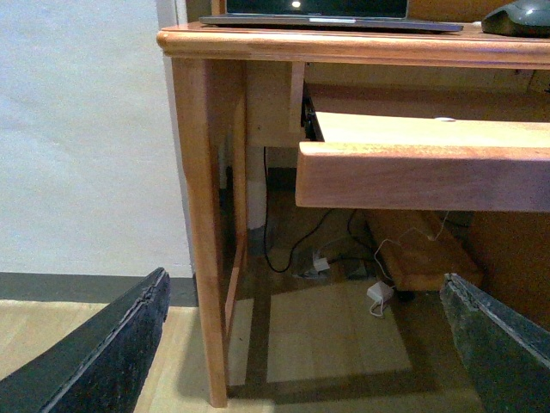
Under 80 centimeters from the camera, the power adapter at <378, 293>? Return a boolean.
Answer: False
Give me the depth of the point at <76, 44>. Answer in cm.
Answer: Approximately 63.4 centimeters.
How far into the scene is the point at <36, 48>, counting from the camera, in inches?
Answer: It's about 25.1 inches away.
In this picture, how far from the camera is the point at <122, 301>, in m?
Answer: The depth is 0.081 meters.
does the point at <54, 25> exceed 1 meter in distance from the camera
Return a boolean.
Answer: False
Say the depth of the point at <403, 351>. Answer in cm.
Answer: Somewhere near 88.6 centimeters.
